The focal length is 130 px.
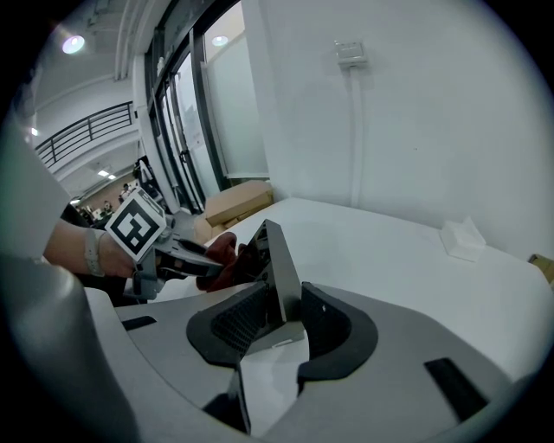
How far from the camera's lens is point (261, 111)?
430 millimetres

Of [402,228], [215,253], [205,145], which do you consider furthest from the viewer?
[205,145]

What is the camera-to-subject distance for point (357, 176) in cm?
39.0

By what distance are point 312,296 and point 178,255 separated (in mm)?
180

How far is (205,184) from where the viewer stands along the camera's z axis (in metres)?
1.541

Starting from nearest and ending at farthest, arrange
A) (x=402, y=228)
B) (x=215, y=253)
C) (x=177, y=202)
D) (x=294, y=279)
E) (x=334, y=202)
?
1. (x=294, y=279)
2. (x=215, y=253)
3. (x=402, y=228)
4. (x=334, y=202)
5. (x=177, y=202)

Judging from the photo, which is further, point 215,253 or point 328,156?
point 328,156

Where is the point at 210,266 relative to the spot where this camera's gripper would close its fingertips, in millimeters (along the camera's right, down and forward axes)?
(-106, 23, 81)

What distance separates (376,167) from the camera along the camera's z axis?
1.121 feet

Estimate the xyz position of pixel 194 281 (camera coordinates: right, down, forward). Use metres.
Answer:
(-0.215, 0.155, 0.270)

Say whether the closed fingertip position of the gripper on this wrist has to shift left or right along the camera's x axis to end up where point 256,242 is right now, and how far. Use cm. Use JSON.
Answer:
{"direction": "left", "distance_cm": 2.3}

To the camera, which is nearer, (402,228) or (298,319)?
(298,319)

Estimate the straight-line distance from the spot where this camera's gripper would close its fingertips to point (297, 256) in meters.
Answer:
0.195

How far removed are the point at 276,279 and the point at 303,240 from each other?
0.232 m

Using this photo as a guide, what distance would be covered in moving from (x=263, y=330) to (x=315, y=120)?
1.731 ft

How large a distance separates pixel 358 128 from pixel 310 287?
45.1cm

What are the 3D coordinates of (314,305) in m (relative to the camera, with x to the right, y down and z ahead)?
(0.022, 0.059, 0.078)

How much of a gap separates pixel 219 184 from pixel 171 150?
151.5 cm

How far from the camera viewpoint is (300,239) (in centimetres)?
33.8

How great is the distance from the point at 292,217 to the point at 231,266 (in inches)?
10.48

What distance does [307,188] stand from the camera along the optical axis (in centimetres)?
51.9

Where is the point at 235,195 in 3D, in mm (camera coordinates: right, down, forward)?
(-193, -97, 533)

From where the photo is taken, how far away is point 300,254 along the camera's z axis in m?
0.295

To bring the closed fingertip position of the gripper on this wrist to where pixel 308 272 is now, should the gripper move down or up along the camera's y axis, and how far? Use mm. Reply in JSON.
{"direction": "down", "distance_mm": 57}

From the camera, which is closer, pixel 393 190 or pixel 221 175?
pixel 393 190

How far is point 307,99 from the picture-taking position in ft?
1.129

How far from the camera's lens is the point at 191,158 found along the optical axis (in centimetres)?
144.9
